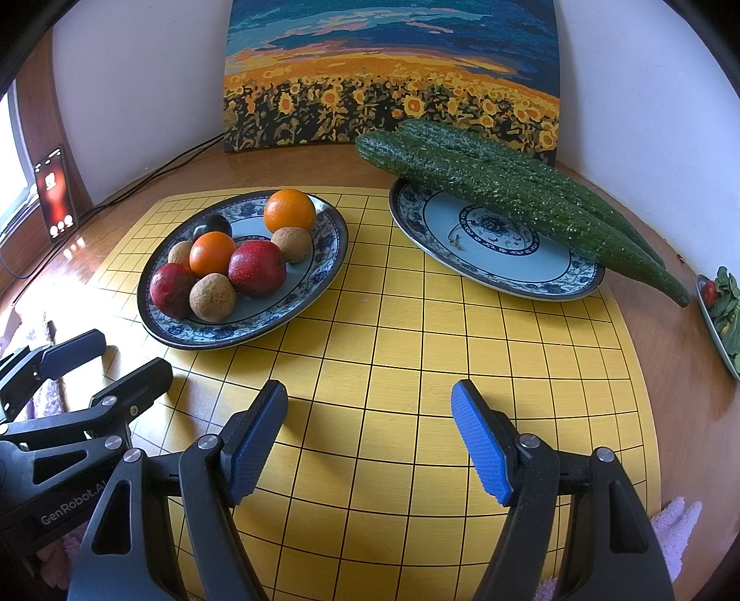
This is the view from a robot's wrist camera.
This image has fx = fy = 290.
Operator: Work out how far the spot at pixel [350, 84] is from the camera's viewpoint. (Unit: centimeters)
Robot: Around 28.4 cm.
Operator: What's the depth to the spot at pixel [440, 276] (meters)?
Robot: It's roughly 0.169 m from the lens.
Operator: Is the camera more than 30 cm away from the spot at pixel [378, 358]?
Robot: No
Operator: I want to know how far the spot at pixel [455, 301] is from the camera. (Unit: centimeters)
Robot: I'd say 15.8 cm.
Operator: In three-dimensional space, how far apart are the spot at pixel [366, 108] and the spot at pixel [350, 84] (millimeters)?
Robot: 42 mm
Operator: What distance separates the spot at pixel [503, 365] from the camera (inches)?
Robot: Close to 5.2 in.
